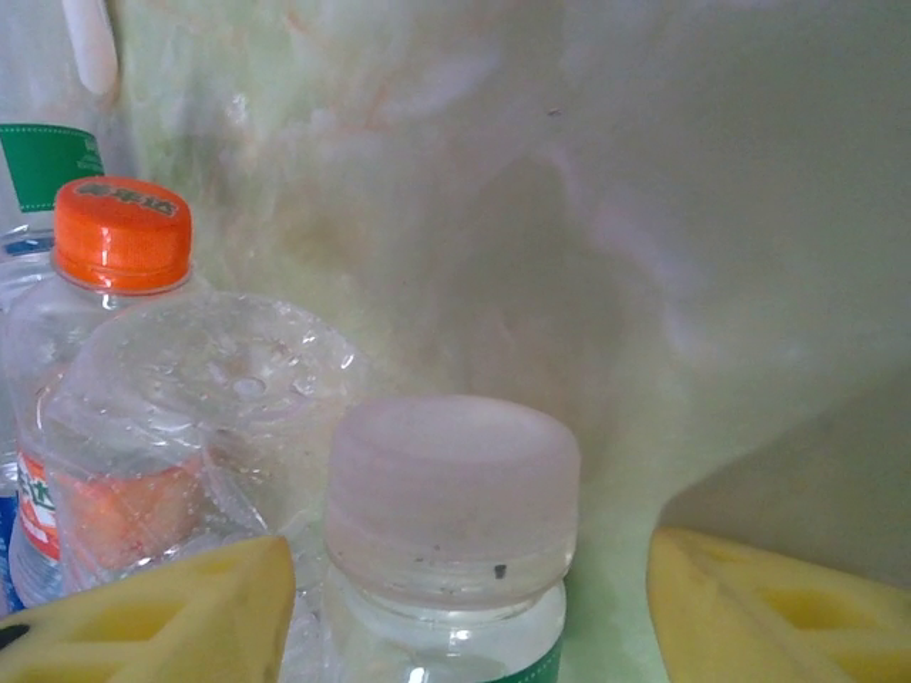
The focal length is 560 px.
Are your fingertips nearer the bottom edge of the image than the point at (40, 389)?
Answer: Yes.
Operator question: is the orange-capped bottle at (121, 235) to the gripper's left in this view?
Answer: yes
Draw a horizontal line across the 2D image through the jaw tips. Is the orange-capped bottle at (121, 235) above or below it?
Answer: In the 2D image, the orange-capped bottle at (121, 235) is above the jaw tips.
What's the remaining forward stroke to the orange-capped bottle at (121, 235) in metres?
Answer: Projected onto the approach axis, the distance from the fingertips to the orange-capped bottle at (121, 235) comes to 0.058 m.
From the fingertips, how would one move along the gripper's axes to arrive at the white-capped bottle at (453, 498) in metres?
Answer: The gripper-frame move from the fingertips to the white-capped bottle at (453, 498) is 0.003 m to the left, 0.022 m up and 0.010 m back.
